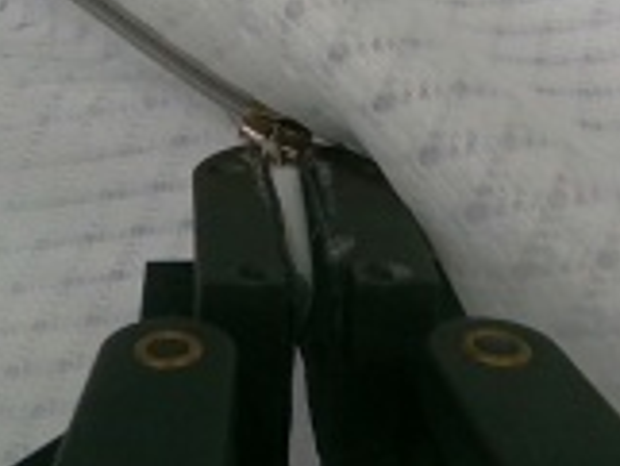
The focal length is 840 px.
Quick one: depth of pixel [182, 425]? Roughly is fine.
0.06m.
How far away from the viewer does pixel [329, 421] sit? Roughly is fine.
0.08m.
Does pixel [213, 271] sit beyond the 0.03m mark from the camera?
Yes.
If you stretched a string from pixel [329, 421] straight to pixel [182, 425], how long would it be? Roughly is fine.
0.02m.
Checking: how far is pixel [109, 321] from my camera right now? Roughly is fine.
0.11m.
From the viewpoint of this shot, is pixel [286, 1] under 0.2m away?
Yes.
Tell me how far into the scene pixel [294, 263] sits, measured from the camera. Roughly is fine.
0.09m.
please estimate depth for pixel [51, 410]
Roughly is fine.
0.10m.
